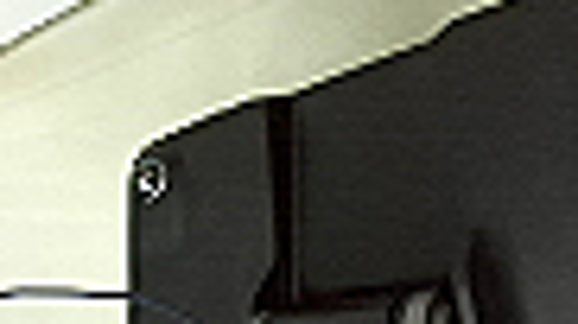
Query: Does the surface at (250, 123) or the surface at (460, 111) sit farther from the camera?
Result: the surface at (250, 123)
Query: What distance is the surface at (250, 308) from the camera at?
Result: ~0.573 meters
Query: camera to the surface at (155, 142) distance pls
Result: ~0.722 meters
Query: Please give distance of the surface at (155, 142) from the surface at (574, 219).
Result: ~0.486 meters
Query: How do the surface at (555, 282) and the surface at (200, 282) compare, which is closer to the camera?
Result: the surface at (555, 282)
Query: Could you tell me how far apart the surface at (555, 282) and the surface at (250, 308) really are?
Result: ~0.286 meters
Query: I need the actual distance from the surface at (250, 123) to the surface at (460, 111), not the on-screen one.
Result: ~0.242 meters
